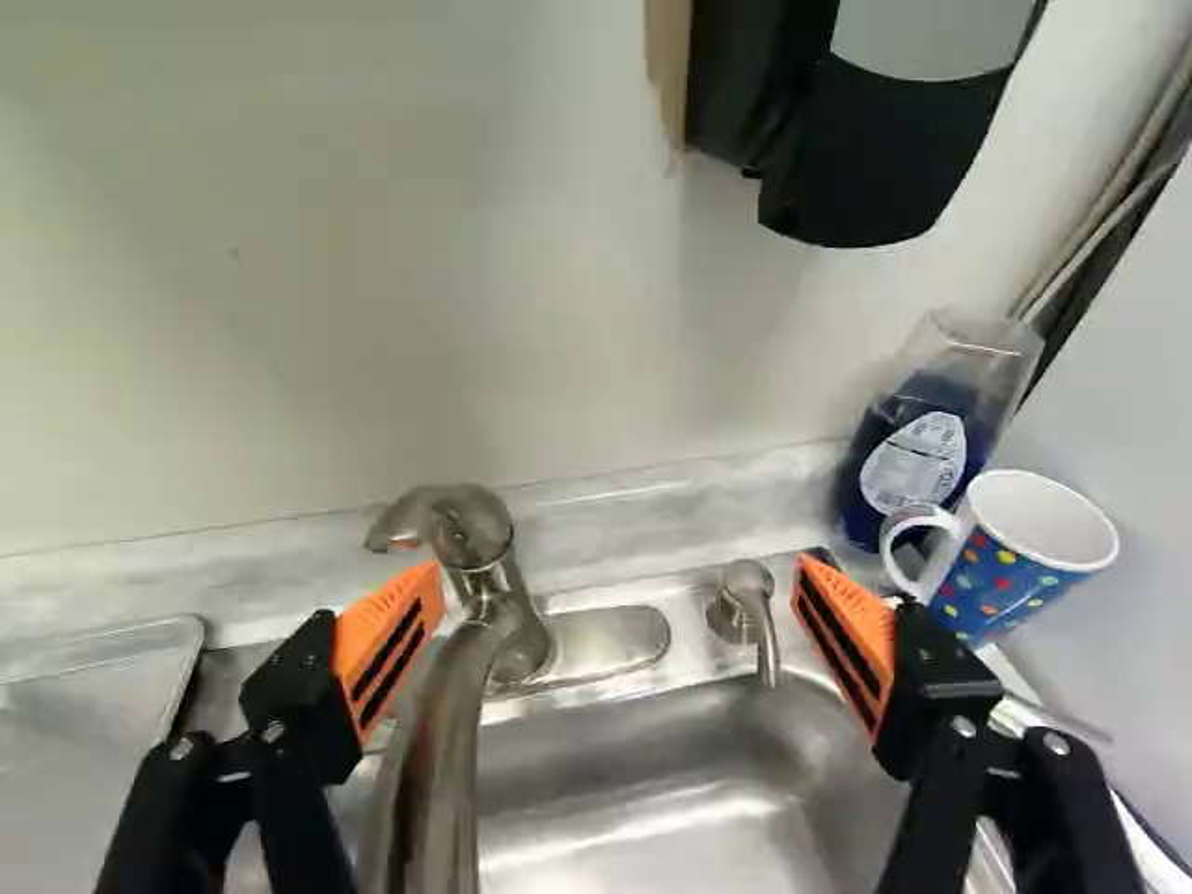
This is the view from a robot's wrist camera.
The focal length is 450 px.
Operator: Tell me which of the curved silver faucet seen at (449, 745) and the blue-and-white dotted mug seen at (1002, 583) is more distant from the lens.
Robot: blue-and-white dotted mug
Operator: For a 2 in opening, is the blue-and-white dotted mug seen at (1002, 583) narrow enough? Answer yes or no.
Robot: No
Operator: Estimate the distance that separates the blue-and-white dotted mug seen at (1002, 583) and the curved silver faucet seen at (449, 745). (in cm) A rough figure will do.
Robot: 35
